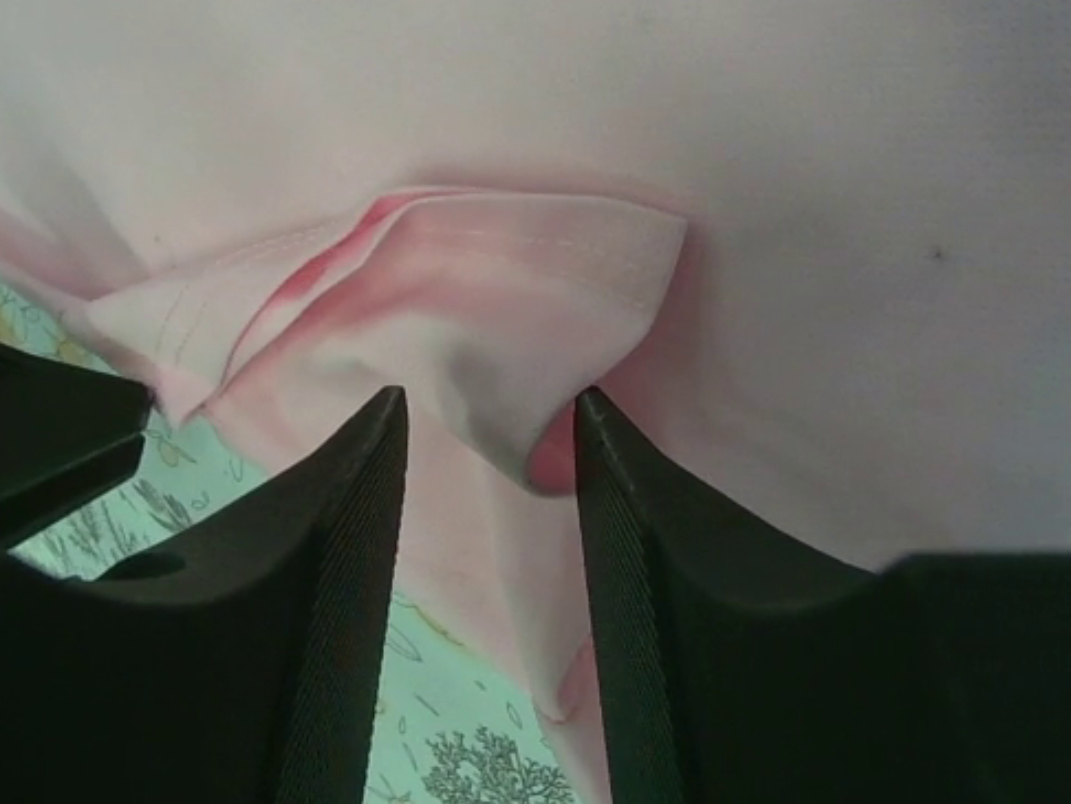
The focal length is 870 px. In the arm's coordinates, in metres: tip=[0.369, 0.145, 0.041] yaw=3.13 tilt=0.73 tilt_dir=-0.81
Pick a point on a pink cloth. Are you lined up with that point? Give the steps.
Pink cloth: pixel (748, 91)
Going straight down, the gripper lands at: (519, 382)
Offset right in the image ~ 0.031 m
Offset up in the image ~ 0.052 m
Image right, in the arm's axes = (cos(yaw), sin(yaw)) = (cos(3.13), sin(3.13)) = (-1.000, 0.012)
Image up, in the arm's axes = (-sin(yaw), cos(yaw)) = (-0.012, -1.000)
Move = offset right * image right + offset up * image up = 0.031 * (-1.000, 0.012) + 0.052 * (-0.012, -1.000) = (-0.032, -0.052) m
Goal = tip + move = (0.369, 0.145) + (-0.032, -0.052) = (0.337, 0.093) m
Distance to move = sqrt((-0.032)**2 + (-0.052)**2) = 0.061 m
Lined up (within 0.02 m)? 0.061 >= 0.02, so no
